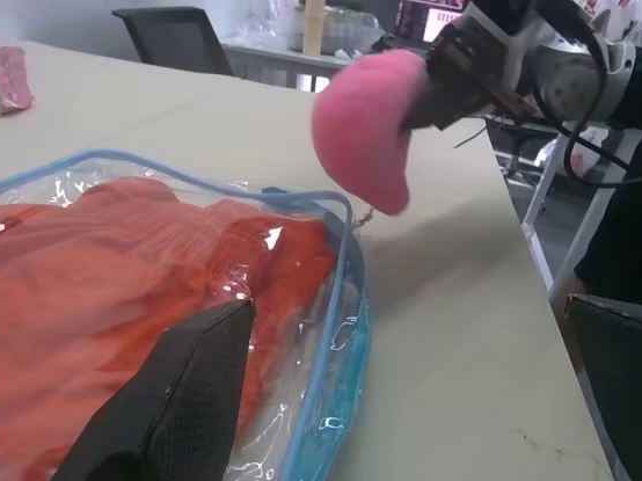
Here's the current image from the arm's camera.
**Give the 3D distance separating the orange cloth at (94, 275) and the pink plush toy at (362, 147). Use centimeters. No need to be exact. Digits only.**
15

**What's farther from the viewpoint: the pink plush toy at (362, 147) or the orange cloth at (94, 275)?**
pink plush toy

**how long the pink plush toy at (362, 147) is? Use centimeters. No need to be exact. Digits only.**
8

